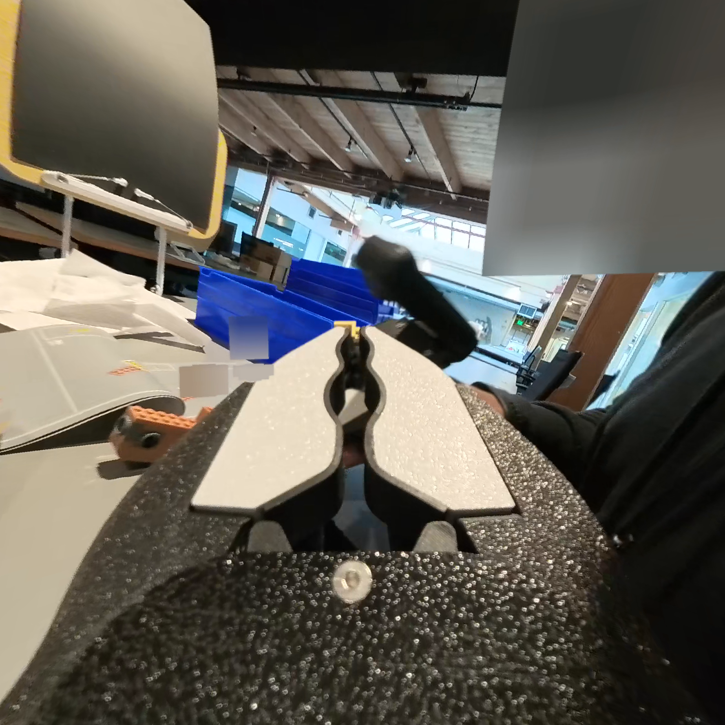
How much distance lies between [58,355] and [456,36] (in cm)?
274.1

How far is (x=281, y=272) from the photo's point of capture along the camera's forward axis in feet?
9.65

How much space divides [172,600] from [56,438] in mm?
244

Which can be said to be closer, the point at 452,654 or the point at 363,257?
the point at 452,654

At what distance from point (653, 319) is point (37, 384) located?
243.66 inches

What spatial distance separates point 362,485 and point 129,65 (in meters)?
0.75

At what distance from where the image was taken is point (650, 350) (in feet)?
14.39

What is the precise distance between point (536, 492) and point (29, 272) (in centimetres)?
56.6

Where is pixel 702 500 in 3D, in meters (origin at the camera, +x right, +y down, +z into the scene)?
(0.173, 0.070, 0.171)

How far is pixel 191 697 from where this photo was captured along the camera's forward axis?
3.9 cm

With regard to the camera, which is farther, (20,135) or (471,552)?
(20,135)

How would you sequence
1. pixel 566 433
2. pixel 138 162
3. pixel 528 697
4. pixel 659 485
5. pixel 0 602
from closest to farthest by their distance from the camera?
1. pixel 528 697
2. pixel 0 602
3. pixel 659 485
4. pixel 566 433
5. pixel 138 162

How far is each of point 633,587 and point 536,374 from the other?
4714 millimetres

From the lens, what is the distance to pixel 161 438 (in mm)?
220

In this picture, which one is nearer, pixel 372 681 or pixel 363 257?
pixel 372 681

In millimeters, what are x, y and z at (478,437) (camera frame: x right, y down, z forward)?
(27, 18, 79)

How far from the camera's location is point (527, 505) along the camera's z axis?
6.5 cm

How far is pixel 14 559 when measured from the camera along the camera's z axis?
142mm

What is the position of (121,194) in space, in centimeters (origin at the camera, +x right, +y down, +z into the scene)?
(-40.7, -28.3, 54.2)

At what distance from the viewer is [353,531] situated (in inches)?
9.29

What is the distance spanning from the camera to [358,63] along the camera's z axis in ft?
7.36

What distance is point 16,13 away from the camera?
0.42m

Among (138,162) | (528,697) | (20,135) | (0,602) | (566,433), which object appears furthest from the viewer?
(138,162)
